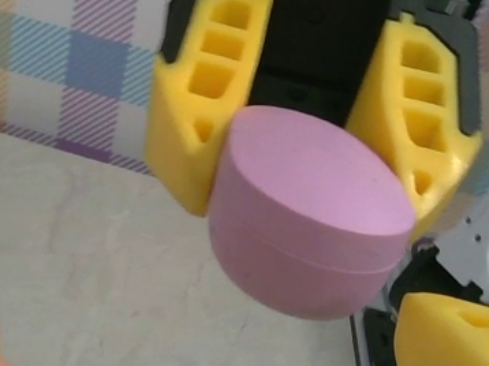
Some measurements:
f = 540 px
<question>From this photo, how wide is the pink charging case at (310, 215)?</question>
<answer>3.7 centimetres</answer>
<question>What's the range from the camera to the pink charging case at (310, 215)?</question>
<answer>9.2 centimetres</answer>
